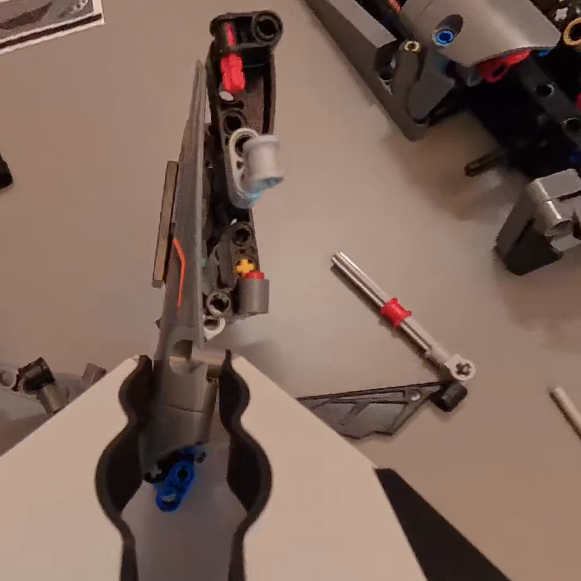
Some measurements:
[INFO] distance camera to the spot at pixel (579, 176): 7.6 in.
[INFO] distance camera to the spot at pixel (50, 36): 10.8 in.
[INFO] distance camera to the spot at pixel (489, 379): 7.7 in.
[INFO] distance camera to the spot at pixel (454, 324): 8.1 in.
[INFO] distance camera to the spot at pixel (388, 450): 7.2 in.
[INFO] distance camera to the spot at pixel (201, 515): 6.7 in.
